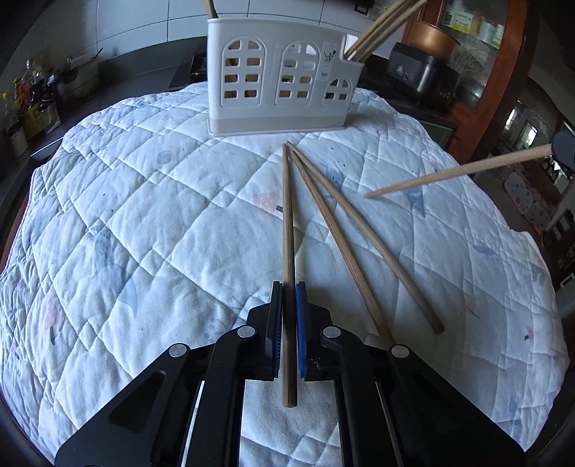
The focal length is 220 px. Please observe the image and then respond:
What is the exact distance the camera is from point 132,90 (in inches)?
16.74

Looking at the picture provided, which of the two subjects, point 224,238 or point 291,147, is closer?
point 224,238

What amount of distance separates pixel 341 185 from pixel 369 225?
5.1cm

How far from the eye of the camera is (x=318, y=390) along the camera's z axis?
9.9cm

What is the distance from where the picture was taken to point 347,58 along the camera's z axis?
0.198 m

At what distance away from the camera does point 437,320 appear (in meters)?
0.130

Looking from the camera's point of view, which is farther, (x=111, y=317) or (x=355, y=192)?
(x=355, y=192)

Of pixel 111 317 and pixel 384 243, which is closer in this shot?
pixel 111 317

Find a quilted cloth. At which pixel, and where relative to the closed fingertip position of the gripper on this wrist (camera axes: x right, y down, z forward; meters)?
(144, 234), offset (-0.111, -0.034, 0.013)

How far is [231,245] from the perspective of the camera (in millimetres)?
149

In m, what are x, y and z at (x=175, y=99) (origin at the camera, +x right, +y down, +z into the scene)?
(-0.204, -0.237, 0.305)

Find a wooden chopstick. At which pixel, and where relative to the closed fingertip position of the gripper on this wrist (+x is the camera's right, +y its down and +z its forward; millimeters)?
(288, 216), offset (-1, -47, 36)

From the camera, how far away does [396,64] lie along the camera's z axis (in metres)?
0.659

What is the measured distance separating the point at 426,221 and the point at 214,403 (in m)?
0.231

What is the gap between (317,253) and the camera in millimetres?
156

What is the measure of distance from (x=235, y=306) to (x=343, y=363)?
79 millimetres

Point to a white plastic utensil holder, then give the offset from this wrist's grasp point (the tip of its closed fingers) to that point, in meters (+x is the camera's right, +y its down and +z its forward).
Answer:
(277, 75), offset (-0.014, -0.203, 0.065)

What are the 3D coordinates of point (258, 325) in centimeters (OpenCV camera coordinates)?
(-1.4, 4.0, 8.9)

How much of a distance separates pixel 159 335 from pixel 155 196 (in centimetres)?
11.9

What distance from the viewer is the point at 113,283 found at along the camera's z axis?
115mm
